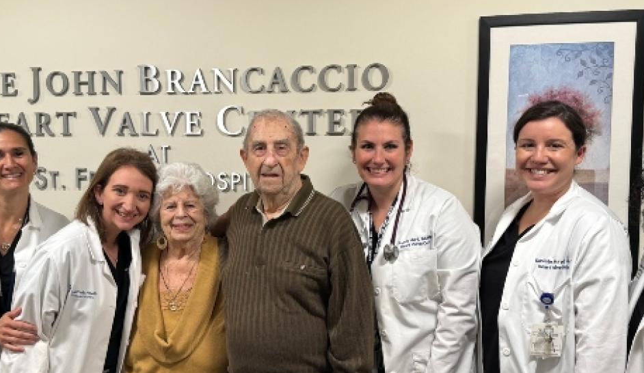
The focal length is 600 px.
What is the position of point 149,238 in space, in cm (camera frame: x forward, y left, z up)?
(191, 56, -17)

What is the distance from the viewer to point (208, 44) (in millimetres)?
2336

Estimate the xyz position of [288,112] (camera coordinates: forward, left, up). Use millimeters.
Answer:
(2304, 128, 283)

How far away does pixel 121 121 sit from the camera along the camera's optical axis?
7.90 feet

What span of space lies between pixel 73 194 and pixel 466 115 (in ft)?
5.25

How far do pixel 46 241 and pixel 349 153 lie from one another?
111cm

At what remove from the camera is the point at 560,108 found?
5.50 feet

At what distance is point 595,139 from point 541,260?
2.23ft

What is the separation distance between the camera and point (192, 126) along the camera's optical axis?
2.37 meters

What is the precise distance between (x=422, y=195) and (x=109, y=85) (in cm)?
135

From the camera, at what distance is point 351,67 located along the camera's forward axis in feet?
7.36

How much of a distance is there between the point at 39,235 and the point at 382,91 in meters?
1.32

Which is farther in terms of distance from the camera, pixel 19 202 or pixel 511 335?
pixel 19 202

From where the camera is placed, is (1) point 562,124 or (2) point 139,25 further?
(2) point 139,25

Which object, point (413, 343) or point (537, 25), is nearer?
point (413, 343)

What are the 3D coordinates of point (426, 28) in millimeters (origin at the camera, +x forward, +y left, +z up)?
(2201, -377, 571)

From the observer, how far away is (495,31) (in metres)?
2.14

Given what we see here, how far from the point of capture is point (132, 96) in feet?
7.87

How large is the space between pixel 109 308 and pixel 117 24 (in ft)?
3.94

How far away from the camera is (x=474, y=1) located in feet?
7.11

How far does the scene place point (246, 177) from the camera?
2360mm
